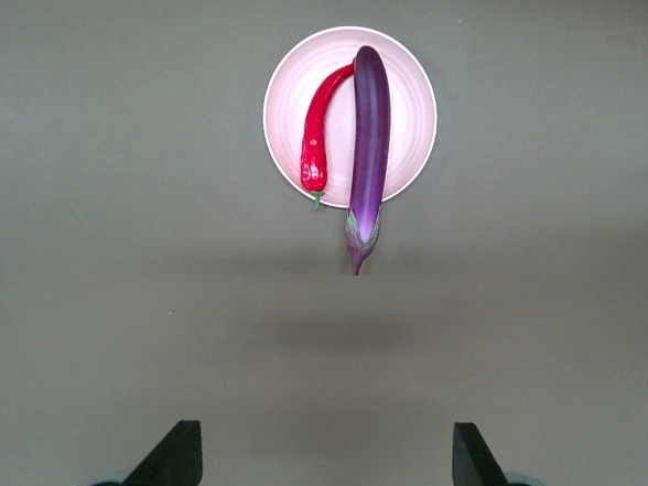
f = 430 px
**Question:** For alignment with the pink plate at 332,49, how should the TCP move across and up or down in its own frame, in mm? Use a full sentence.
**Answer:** Aligning the claw with the pink plate at 332,49 in the tool frame takes 17 mm left and 283 mm up.

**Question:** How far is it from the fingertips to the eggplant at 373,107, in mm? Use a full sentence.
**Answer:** The eggplant at 373,107 is located 363 mm from the end effector's fingertips.

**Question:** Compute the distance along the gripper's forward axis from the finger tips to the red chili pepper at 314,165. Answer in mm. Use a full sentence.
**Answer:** Looking down the gripper's axis, the fingertips are behind the red chili pepper at 314,165 by 336 mm.

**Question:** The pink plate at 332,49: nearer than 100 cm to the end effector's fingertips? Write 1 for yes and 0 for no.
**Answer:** 1

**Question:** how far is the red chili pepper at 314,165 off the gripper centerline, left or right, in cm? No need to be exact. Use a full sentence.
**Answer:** Measured left/right from the fingertips, the red chili pepper at 314,165 sits 4 cm left.

